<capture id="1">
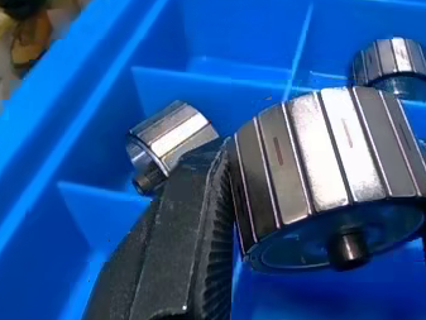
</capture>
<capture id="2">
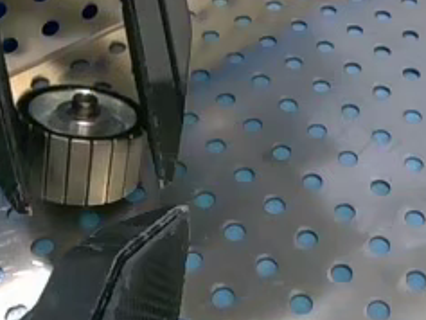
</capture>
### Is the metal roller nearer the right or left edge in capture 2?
Left

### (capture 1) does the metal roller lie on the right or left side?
Right

